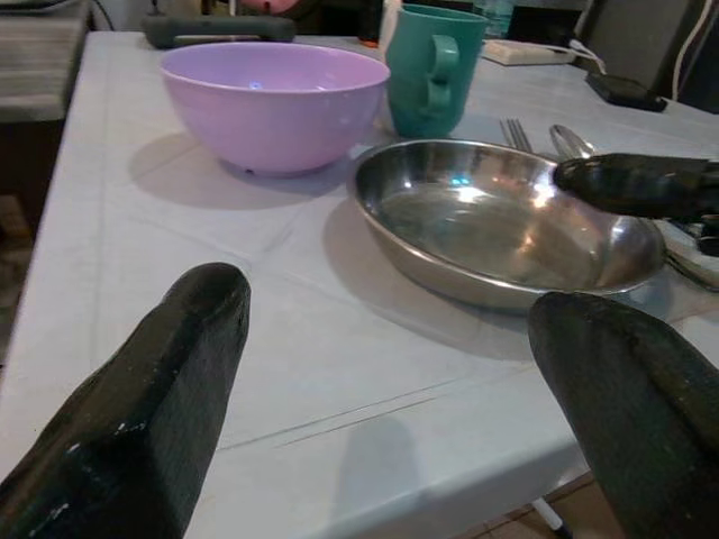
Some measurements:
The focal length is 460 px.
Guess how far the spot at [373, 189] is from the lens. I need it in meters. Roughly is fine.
0.26
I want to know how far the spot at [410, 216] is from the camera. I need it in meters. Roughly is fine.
0.26
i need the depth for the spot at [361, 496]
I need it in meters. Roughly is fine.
0.13
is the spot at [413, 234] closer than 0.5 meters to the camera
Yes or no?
Yes
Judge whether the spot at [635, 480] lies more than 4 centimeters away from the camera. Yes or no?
Yes
